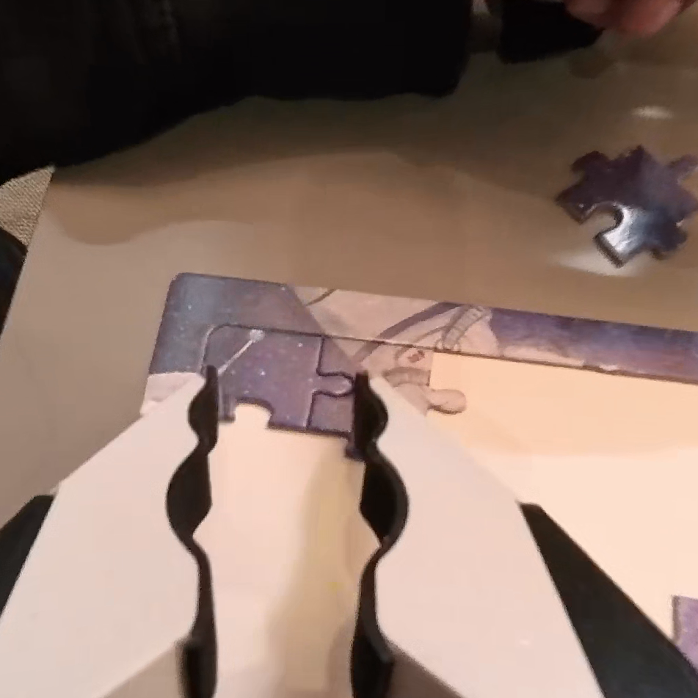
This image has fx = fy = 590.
[request] What's the distance to point (103, 626) from the camera position, in millimeters?
[reply] 65
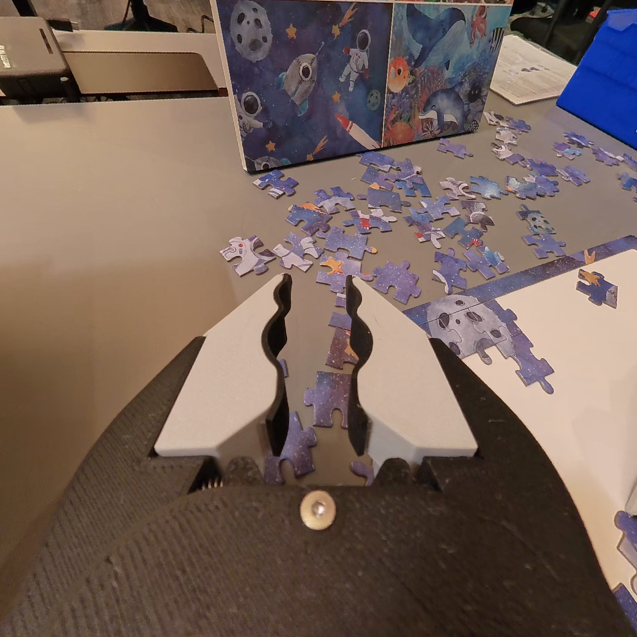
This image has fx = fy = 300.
[request] What's the distance to point (54, 462) from the camera position, in millimeters?
[reply] 143
